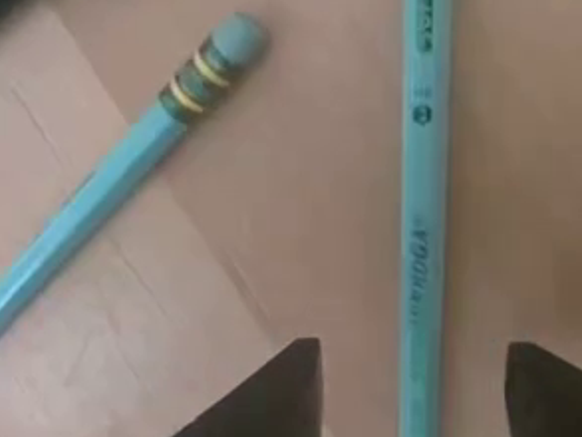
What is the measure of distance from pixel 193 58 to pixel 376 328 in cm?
5.8

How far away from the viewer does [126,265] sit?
13.4 cm

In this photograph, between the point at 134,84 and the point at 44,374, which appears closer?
the point at 134,84

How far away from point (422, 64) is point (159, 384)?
0.284 feet

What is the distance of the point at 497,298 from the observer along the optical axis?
109mm

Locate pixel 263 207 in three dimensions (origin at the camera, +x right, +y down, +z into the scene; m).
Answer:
(-0.005, -0.002, 0.119)

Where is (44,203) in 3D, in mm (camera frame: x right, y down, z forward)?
(-49, -3, 136)

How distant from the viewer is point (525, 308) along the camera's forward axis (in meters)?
0.11

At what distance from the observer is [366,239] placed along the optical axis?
11.4cm

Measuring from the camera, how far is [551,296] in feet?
0.35

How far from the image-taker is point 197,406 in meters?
0.14

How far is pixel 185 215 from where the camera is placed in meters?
0.13

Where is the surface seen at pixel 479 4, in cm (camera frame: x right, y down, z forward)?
(2.9, -3.2, 9.7)

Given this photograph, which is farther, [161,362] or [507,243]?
[161,362]

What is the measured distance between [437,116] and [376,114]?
0.41 inches

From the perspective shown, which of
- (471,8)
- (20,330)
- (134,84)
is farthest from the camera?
(20,330)

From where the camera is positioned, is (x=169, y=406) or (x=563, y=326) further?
(x=169, y=406)

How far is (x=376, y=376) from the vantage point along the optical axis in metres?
0.12

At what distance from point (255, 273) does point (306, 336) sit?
1.6 centimetres

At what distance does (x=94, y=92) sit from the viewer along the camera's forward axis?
125mm

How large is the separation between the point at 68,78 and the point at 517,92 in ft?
0.27

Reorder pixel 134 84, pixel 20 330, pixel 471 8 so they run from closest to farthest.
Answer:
pixel 471 8
pixel 134 84
pixel 20 330

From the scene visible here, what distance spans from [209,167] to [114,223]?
0.082 ft
